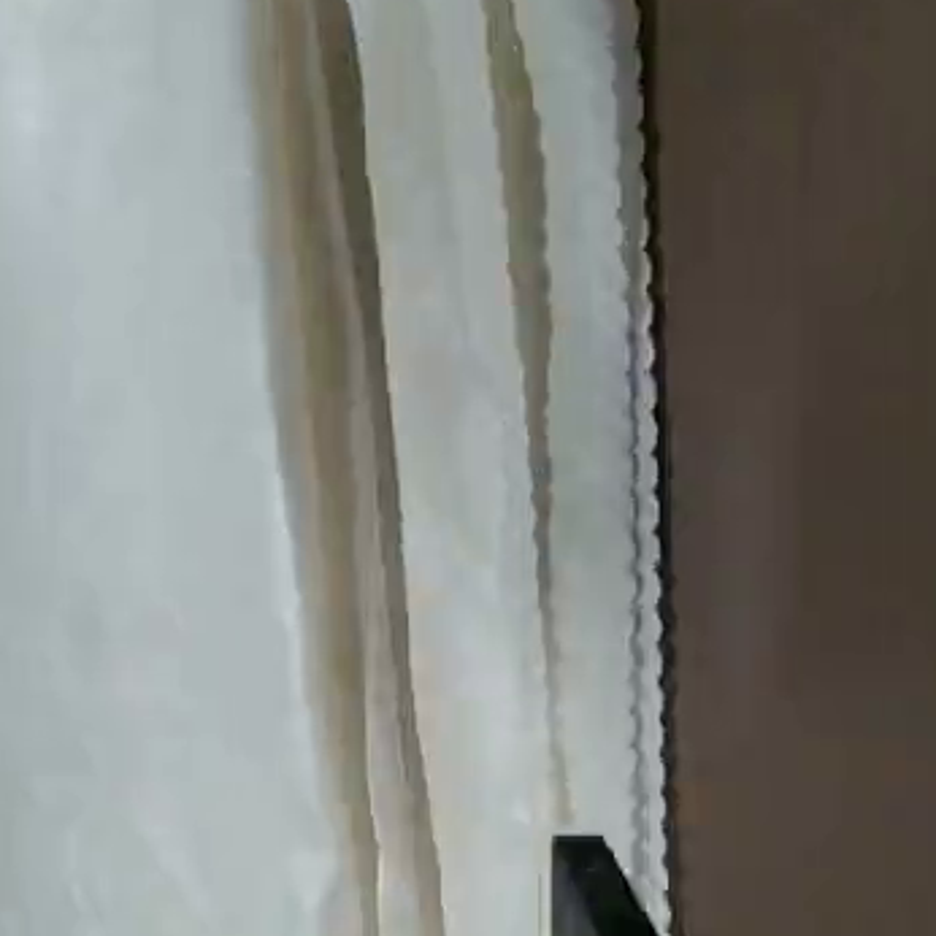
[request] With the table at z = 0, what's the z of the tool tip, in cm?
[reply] 7.6
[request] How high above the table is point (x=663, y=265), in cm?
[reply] 0.0
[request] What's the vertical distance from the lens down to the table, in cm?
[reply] 17.4
